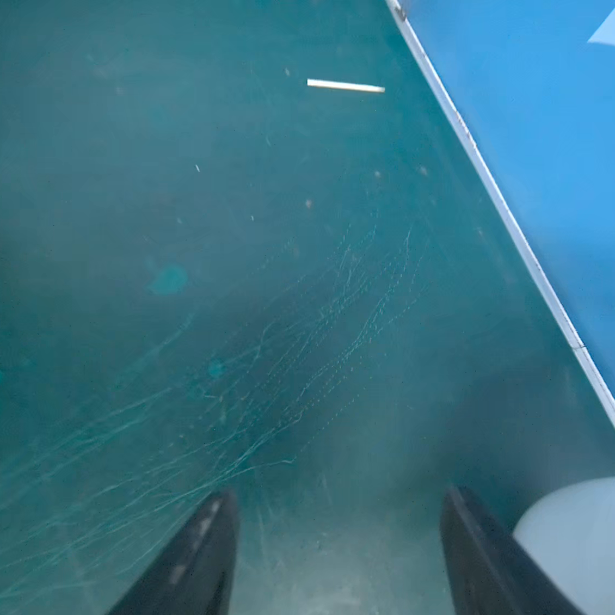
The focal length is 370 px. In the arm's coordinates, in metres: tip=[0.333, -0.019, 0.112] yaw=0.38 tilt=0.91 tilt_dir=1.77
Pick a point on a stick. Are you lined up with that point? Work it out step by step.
Stick: pixel (345, 85)
Spot straight below the gripper: (290, 504)
Error right in the picture ≈ 0.028 m
Error up in the picture ≈ 0.280 m
Picture right, in the arm's axes = (cos(yaw), sin(yaw)) = (cos(0.38), sin(0.38)) = (0.929, 0.371)
Picture up, in the arm's axes = (-sin(yaw), cos(yaw)) = (-0.371, 0.929)
Move = error right * picture right + error up * picture up = 0.028 * (0.929, 0.371) + 0.280 * (-0.371, 0.929) = (-0.078, 0.271) m
Goal = tip + move = (0.333, -0.019) + (-0.078, 0.271) = (0.255, 0.252) m
Distance to move = sqrt((-0.078)^2 + 0.271^2) = 0.282 m
Lined up (within 0.02 m)? 0.282 >= 0.02, so no
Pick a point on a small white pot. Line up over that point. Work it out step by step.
Small white pot: pixel (584, 542)
Spot straight below the gripper: (290, 504)
Error right in the picture ≈ 0.111 m
Error up in the picture ≈ -0.011 m
Picture right, in the arm's axes = (cos(yaw), sin(yaw)) = (cos(0.38), sin(0.38)) = (0.929, 0.371)
Picture up, in the arm's axes = (-sin(yaw), cos(yaw)) = (-0.371, 0.929)
Move = error right * picture right + error up * picture up = 0.111 * (0.929, 0.371) + (-0.011) * (-0.371, 0.929) = (0.107, 0.031) m
Goal = tip + move = (0.333, -0.019) + (0.107, 0.031) = (0.440, 0.012) m
Distance to move = sqrt(0.107^2 + 0.031^2) = 0.111 m
Lined up to begin with (within 0.02 m)? 0.111 >= 0.02, so no
